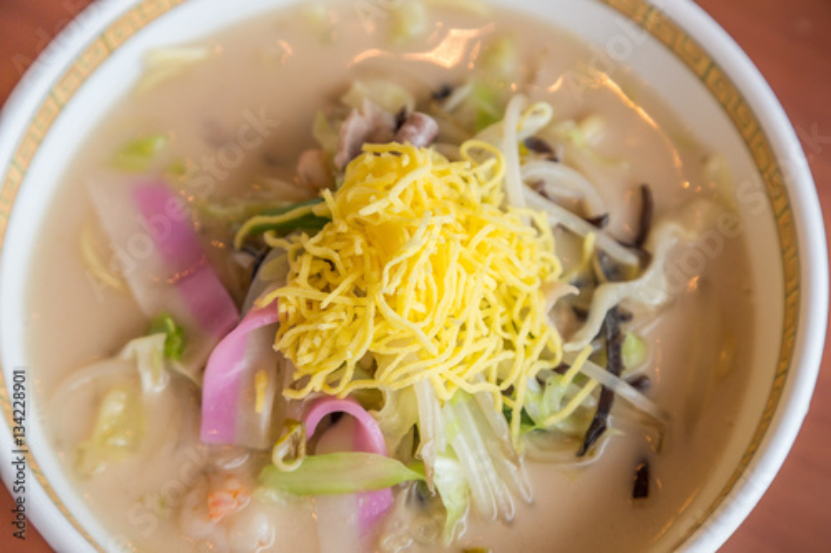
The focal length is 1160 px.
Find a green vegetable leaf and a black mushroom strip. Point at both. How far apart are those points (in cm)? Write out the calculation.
Green vegetable leaf: at (339, 474), depth ~ 27.9 cm
Black mushroom strip: at (605, 392), depth ~ 29.4 cm
Offset in the image plane ~ 6.9 cm
Depth offset = 29.4 - 27.9 = 1.5 cm
Straight-line distance = sqrt(offset in the image plane**2 + depth offset**2) = sqrt(6.9**2 + 1.5**2) = 7.1 cm
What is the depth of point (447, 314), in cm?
27.3
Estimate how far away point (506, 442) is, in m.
0.287
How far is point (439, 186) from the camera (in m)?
0.280
